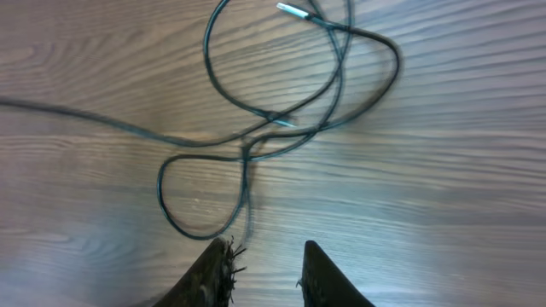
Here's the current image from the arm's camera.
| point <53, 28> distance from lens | 36 cm |
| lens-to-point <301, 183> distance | 29 cm |
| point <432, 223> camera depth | 26 cm |
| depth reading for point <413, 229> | 27 cm |
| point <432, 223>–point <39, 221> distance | 57 cm |
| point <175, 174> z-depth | 34 cm |
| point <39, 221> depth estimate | 45 cm |
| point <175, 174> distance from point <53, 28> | 25 cm |
